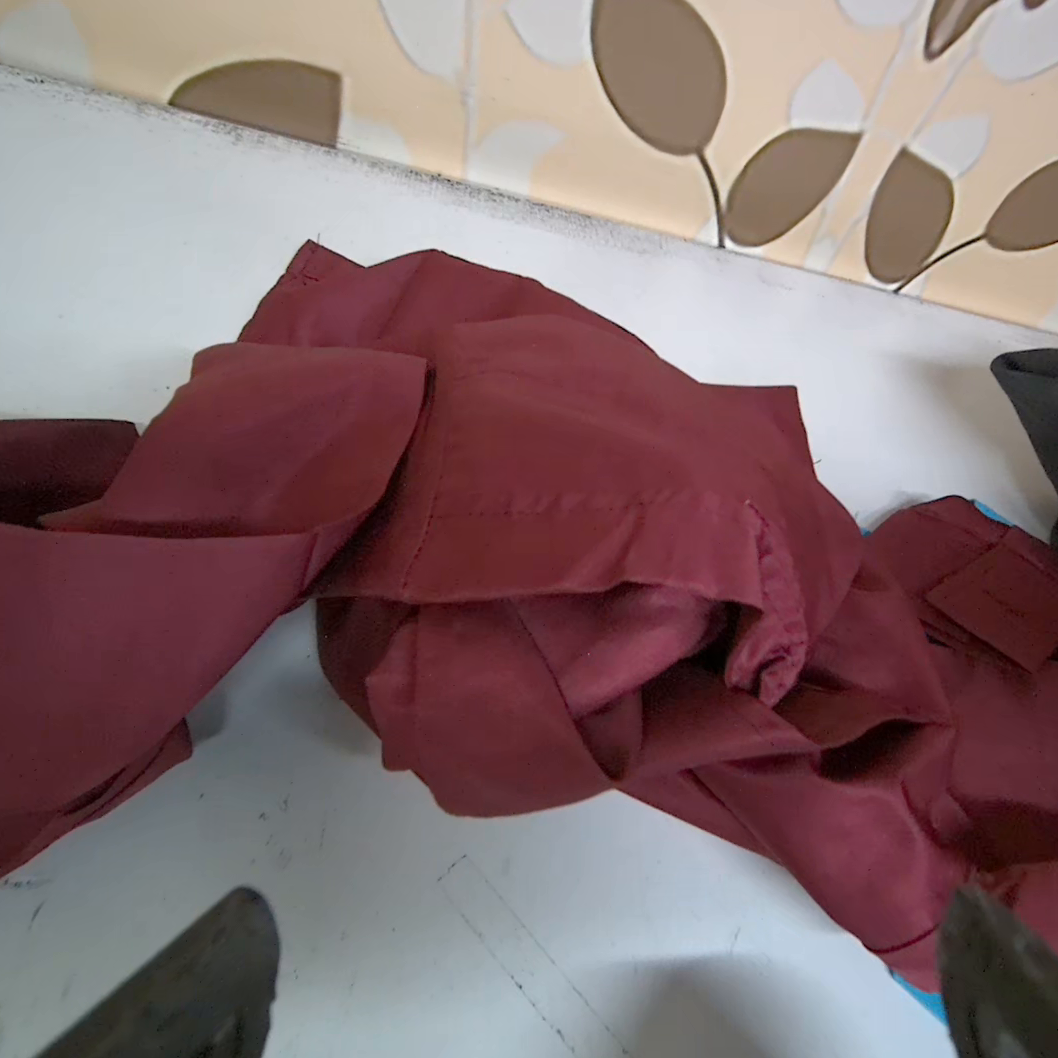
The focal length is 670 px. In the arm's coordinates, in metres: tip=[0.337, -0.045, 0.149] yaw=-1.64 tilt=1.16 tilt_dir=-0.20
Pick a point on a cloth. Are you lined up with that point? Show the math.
Cloth: at (536, 487)
Going straight down, the gripper lands at: (466, 1032)
Error right in the image ≈ -0.008 m (measured parallel to the ground, though from here the point appears right of the landing spot)
Error up in the image ≈ 0.114 m
Image right, in the arm's axes = (cos(yaw), sin(yaw)) = (cos(-1.64), sin(-1.64)) = (-0.069, -0.998)
Image up, in the arm's axes = (-sin(yaw), cos(yaw)) = (0.998, -0.069)
Move = error right × image right + error up × image up = -0.008 × (-0.069, -0.998) + 0.114 × (0.998, -0.069) = (0.114, 0.000) m
New position = tip + move = (0.337, -0.045) + (0.114, 0.000) = (0.451, -0.045) m
Length of the move = √(0.114² + 0.000²) = 0.114 m
Lined up (within 0.02 m)? 0.114 ≥ 0.02, so no
